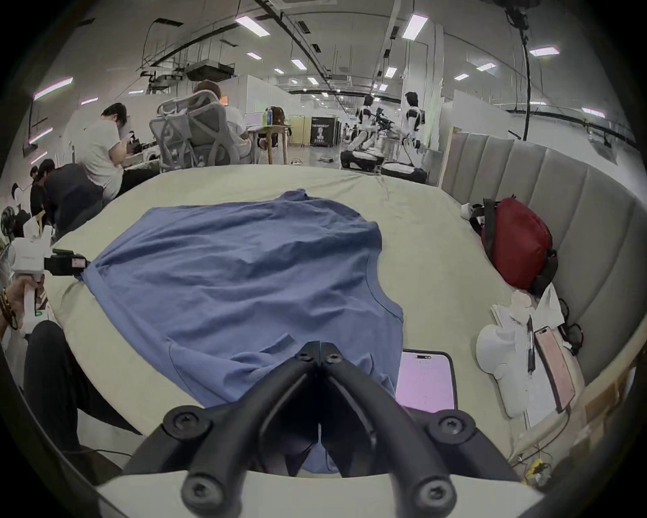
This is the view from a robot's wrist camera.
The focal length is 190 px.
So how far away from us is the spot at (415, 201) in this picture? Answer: 63.2 cm
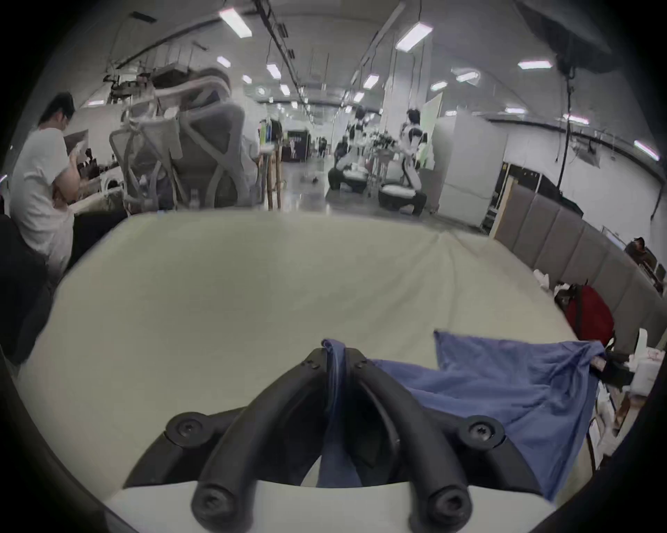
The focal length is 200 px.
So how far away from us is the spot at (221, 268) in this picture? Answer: 40.6 cm
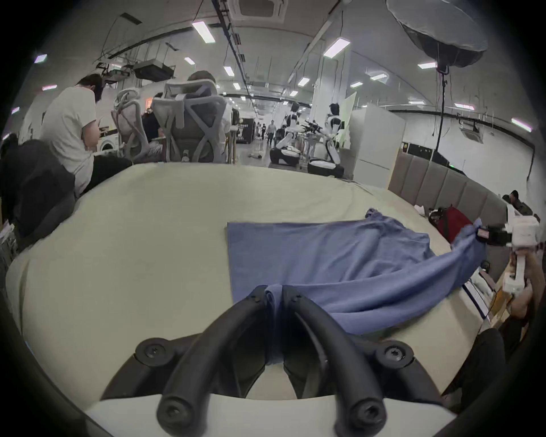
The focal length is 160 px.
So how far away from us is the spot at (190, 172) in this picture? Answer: 73.9 cm
